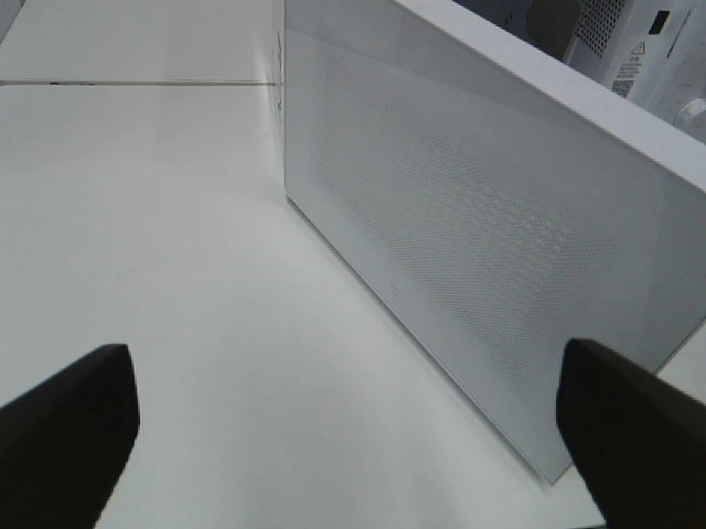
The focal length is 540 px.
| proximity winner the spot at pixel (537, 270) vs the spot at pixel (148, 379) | the spot at pixel (537, 270) |
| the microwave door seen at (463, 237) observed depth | 330mm |
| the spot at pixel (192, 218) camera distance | 504mm |
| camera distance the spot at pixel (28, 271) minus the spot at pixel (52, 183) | -72mm |
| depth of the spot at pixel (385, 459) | 368mm |
